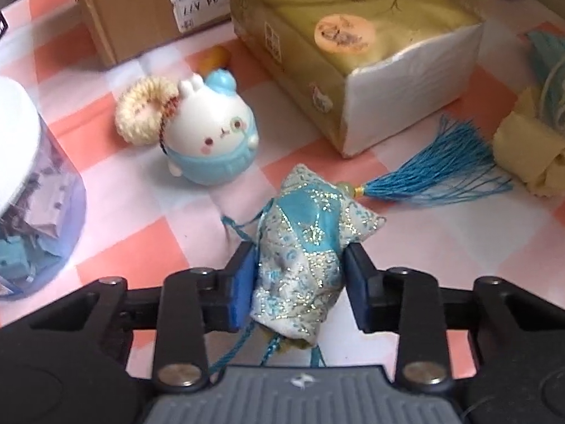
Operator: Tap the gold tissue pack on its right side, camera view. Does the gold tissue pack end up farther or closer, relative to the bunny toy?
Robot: closer
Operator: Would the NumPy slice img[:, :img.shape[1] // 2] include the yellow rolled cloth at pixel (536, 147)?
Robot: no
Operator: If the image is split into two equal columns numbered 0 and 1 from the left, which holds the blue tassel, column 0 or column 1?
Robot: column 1
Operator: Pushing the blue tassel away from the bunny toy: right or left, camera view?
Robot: right
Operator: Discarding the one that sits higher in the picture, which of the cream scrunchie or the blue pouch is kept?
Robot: the blue pouch
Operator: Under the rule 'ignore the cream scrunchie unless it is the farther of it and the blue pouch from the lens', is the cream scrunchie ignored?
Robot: no
